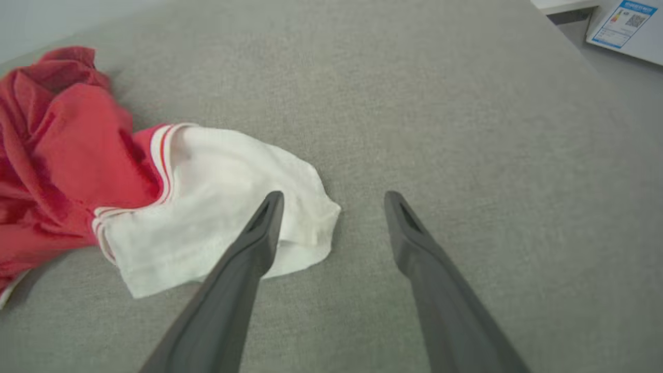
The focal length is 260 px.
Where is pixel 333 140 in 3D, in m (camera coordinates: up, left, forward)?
(0.033, -0.002, 0.192)

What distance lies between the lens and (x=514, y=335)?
0.426ft

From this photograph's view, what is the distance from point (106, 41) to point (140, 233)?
1.111ft

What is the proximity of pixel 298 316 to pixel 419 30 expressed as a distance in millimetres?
263

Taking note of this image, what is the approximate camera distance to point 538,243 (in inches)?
5.76

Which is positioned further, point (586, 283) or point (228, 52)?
point (228, 52)

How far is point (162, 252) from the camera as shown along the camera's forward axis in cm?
13.7

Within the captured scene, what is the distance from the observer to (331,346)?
0.143m

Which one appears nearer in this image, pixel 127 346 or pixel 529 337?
pixel 529 337

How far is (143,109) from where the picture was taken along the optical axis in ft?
0.758

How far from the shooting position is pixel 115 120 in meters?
0.171

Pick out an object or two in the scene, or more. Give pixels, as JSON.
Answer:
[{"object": "printed code", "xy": [637, 20]}]

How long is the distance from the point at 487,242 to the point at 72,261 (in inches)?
11.56

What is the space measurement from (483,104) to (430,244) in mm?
162

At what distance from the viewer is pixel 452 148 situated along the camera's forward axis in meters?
0.178

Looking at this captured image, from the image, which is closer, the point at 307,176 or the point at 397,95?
the point at 307,176

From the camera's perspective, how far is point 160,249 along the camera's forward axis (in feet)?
0.448

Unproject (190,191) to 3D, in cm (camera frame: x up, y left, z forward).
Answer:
(-0.5, 8.2, 14.6)
